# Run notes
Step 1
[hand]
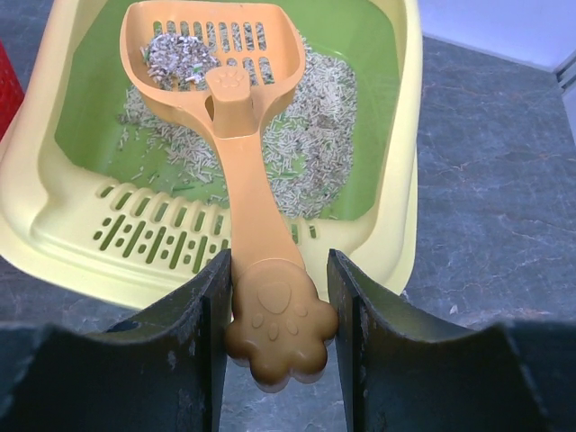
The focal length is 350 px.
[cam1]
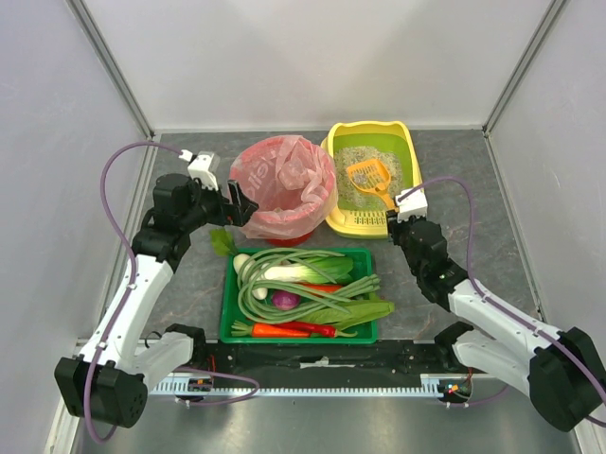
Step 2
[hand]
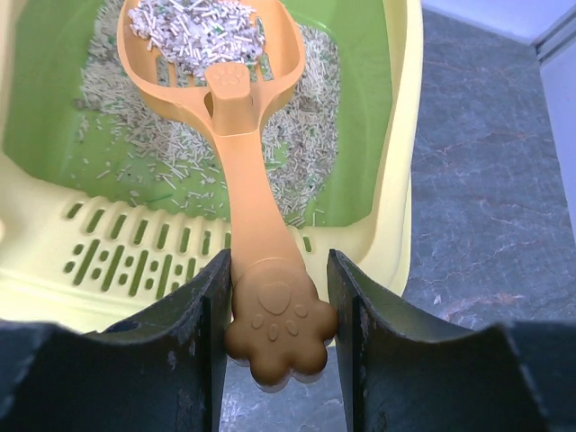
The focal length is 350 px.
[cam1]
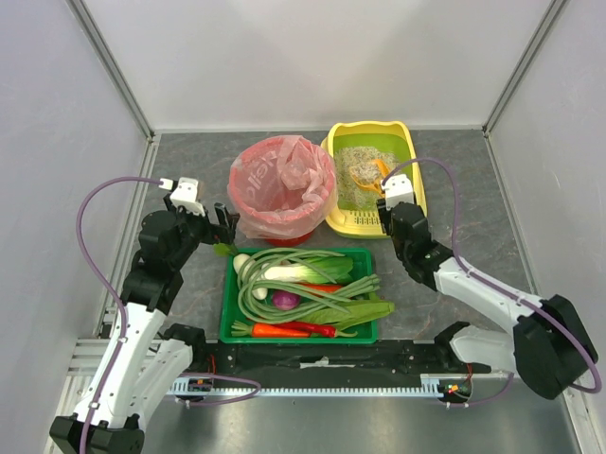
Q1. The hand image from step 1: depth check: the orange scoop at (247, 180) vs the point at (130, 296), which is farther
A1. The point at (130, 296)

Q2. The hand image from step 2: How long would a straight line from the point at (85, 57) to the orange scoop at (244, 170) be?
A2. Roughly 0.242m

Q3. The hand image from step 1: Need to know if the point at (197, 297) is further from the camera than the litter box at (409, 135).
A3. No

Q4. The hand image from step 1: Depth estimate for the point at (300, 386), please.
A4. Roughly 0.268m

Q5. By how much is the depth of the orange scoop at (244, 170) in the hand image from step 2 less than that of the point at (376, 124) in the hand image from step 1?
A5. 0.193m

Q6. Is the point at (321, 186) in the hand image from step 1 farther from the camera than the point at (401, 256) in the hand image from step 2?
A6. Yes

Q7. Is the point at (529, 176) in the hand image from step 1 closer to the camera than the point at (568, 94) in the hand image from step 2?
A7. Yes

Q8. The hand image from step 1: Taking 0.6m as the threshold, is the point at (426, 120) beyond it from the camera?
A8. No

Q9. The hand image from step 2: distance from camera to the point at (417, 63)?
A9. Roughly 0.220m

